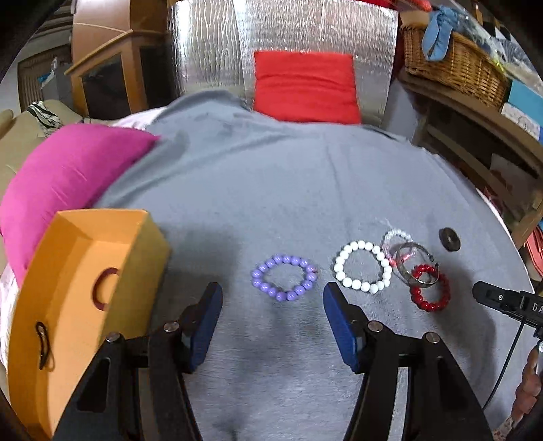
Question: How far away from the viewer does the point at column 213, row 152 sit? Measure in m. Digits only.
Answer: 0.40

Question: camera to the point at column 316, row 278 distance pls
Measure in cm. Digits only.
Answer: 20

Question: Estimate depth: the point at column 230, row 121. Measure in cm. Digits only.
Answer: 46

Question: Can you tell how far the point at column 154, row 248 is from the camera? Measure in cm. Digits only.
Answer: 18

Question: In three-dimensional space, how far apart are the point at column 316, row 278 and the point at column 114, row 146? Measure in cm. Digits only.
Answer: 40

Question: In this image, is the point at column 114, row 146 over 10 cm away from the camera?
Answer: yes

